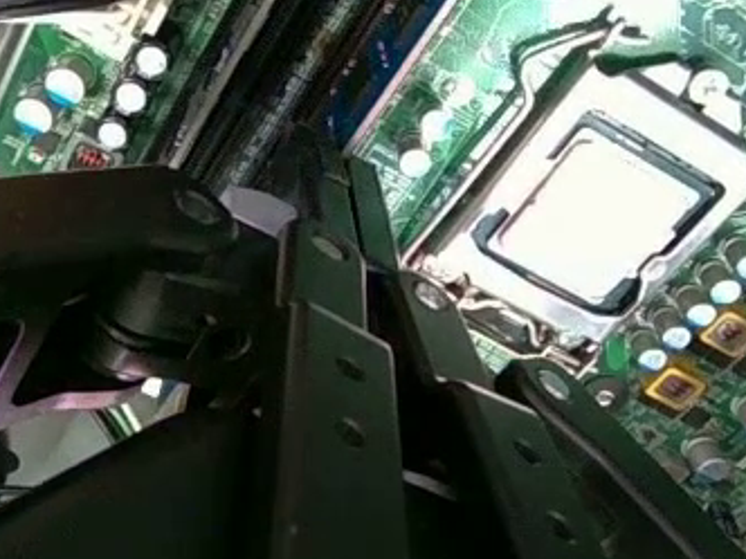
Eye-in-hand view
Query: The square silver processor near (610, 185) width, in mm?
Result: 56 millimetres
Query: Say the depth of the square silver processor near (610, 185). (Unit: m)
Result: 0.181 metres
